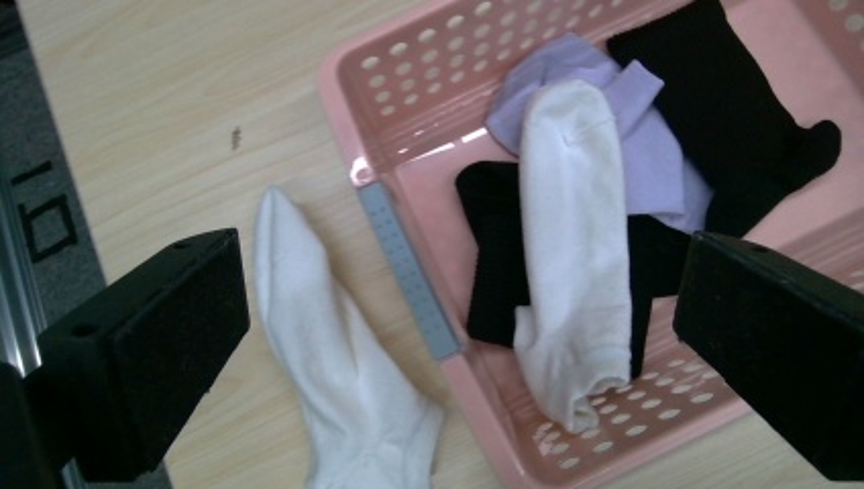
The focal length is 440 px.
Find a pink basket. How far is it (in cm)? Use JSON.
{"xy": [408, 82], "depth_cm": 24.2}
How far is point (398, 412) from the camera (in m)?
0.232
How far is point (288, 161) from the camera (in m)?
0.283
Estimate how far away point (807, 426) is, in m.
0.065
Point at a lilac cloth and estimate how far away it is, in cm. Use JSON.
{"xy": [667, 192], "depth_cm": 24.4}
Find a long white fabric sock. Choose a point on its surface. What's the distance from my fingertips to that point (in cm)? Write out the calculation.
Where the fingertips would meet: pixel (471, 252), depth ~ 11.2 cm
Long white fabric sock: pixel (571, 341), depth ~ 19.9 cm
Forward = object depth - fingertip depth = 19.9 - 11.2 = 8.7 cm
Right of the fingertips ~ 5.3 cm
Down from the fingertips ~ 4.1 cm
Straight-line distance = sqrt(forward**2 + right**2 + down**2) = sqrt(8.7**2 + 5.3**2 + 4.1**2) = 11.0 cm
